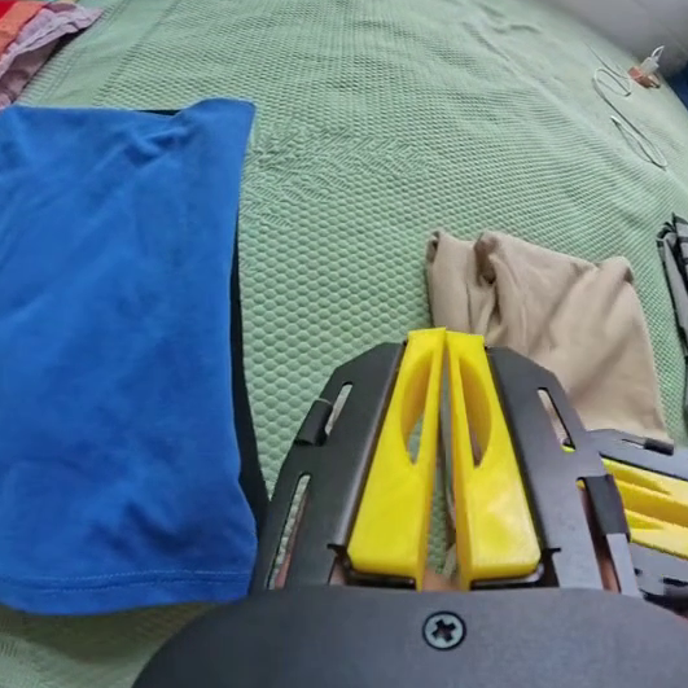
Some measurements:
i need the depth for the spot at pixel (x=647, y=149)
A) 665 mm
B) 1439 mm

A

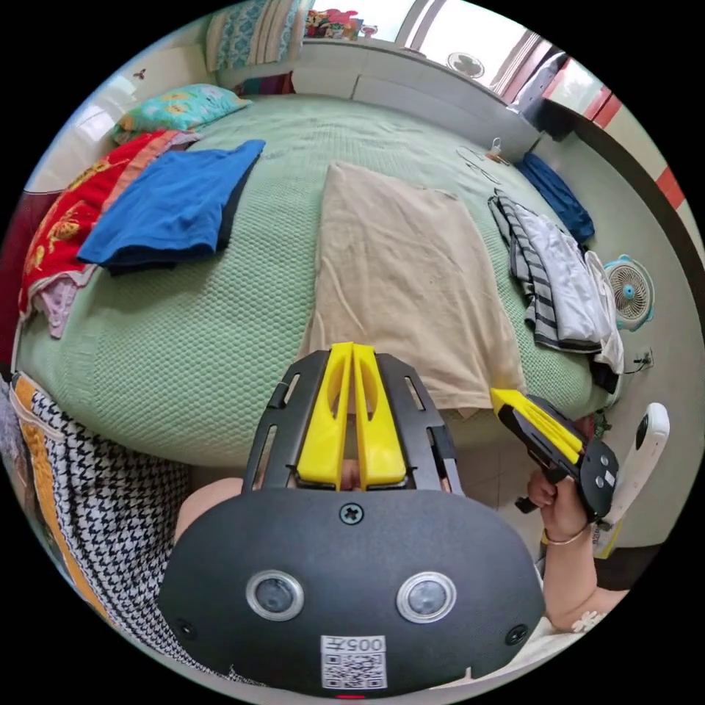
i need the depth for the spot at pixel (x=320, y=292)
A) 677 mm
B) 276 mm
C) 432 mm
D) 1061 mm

B

